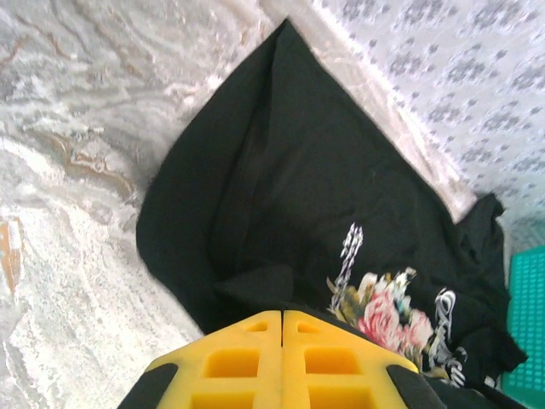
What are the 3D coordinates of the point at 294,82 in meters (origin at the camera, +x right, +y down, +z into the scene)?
(0.021, -0.150, 0.409)

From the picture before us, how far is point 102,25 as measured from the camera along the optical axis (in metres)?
0.290

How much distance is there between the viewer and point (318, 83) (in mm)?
436

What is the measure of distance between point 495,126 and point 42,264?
2.085 feet

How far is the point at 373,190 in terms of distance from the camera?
0.468m

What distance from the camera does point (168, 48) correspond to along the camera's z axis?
323 mm

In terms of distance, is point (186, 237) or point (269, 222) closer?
point (186, 237)

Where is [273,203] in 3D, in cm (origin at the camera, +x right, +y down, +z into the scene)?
(-0.3, -0.2, 35.6)

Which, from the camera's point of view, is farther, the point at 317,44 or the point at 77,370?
the point at 317,44

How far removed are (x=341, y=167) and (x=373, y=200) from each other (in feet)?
0.237

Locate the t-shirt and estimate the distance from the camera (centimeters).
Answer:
(281, 170), 36.9 centimeters

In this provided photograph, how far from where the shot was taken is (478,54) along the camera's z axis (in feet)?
1.516

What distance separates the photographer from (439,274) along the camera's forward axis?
525 millimetres

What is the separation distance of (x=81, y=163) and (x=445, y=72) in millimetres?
503

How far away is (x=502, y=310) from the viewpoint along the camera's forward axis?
618 millimetres

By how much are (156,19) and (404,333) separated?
18.91 inches

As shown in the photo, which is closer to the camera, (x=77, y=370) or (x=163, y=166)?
(x=77, y=370)

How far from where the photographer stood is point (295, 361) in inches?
2.54
